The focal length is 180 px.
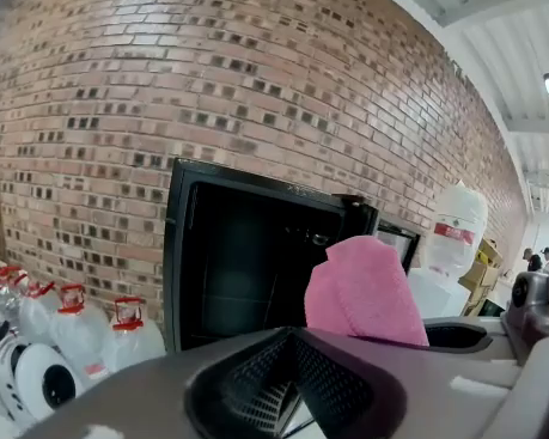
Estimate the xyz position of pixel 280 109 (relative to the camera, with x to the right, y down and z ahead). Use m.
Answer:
(0.017, -0.421, 0.647)

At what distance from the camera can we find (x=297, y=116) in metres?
0.664

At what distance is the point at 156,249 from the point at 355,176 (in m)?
0.897

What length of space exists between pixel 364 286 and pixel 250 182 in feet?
0.890

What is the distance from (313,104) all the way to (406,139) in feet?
1.770

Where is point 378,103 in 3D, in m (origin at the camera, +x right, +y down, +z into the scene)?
(0.477, -0.567, 0.716)

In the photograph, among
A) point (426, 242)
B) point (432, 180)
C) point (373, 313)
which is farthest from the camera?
point (432, 180)

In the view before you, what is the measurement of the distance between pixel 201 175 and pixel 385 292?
31.4 cm

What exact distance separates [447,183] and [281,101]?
118.8 cm

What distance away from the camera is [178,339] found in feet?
1.124

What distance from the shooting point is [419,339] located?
70 mm

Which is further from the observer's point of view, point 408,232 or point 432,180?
point 432,180

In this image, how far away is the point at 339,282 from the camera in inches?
4.11

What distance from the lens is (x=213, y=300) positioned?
66.8cm

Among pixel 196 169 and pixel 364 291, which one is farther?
pixel 196 169

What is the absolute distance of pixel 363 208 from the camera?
33.9 centimetres

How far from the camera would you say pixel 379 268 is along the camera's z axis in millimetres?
95

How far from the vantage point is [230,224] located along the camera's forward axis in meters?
0.632

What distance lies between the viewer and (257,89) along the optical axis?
0.615 metres

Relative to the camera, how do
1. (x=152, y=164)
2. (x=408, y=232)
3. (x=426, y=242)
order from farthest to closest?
(x=426, y=242) → (x=152, y=164) → (x=408, y=232)

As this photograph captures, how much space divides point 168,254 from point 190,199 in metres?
0.112

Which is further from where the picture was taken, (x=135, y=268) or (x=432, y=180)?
(x=432, y=180)

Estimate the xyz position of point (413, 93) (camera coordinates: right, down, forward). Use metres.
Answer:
(0.736, -0.721, 0.741)
